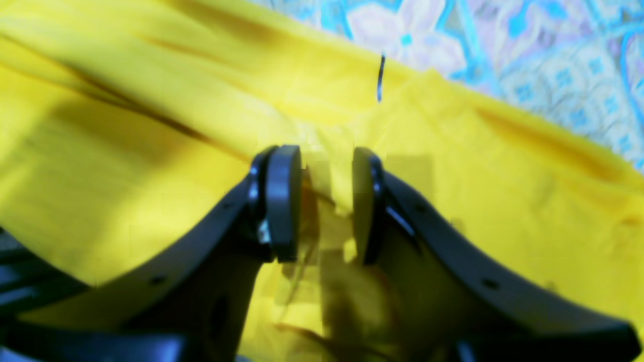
(1) Work out how far the T-shirt at [125, 150] is from the camera's viewpoint. Measure in cm. A rough figure will do. Answer in a sentence.
Solution: Judging by eye, the T-shirt at [125, 150] is 17 cm from the camera.
(2) Give me the depth of the spot at pixel [611, 242]. Measure in cm. A rough figure will do. Answer in a sentence.
Solution: The photo places the spot at pixel [611, 242] at a depth of 17 cm.
(3) I'd like to know the distance between the spot at pixel [611, 242] and the T-shirt at [125, 150]. Measure in cm. A rough figure will do. Answer in a sentence.
Solution: Between the spot at pixel [611, 242] and the T-shirt at [125, 150], the distance is 31 cm.
(4) which of the spot at pixel [562, 71] and the spot at pixel [292, 348] does the camera see from farther away
Answer in a sentence.
Solution: When the spot at pixel [562, 71] and the spot at pixel [292, 348] are compared by camera distance, the farther is the spot at pixel [562, 71].
(5) Give me the depth of the spot at pixel [298, 109]. Measure in cm. A rough figure will do. Answer in a sentence.
Solution: The spot at pixel [298, 109] has a depth from the camera of 17 cm.
(6) Can you estimate how far the spot at pixel [292, 348] is from the spot at pixel [539, 72], in cm? A rough figure will do. Answer in a sentence.
Solution: distance from the spot at pixel [539, 72] to the spot at pixel [292, 348] is roughly 23 cm
